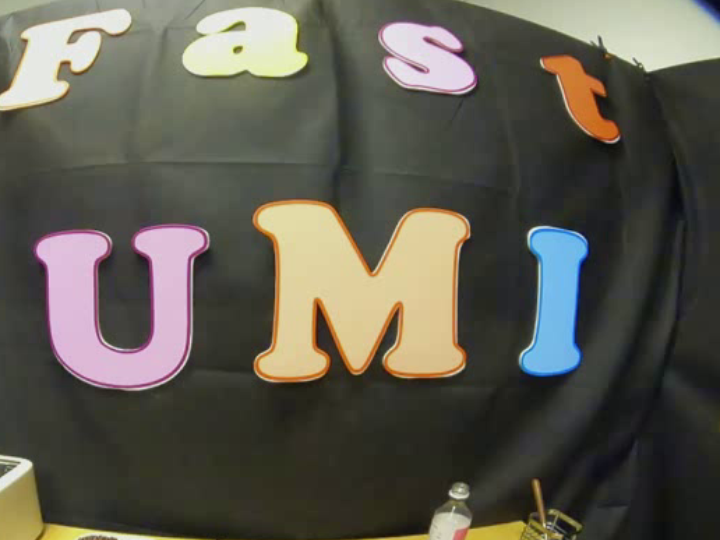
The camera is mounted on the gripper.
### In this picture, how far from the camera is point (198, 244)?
roughly 645 millimetres

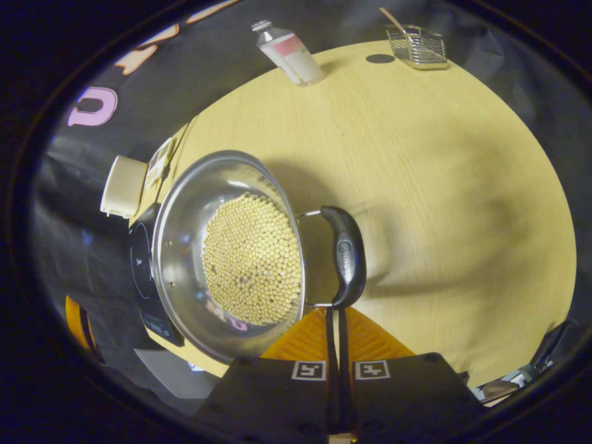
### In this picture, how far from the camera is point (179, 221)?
roughly 273 millimetres

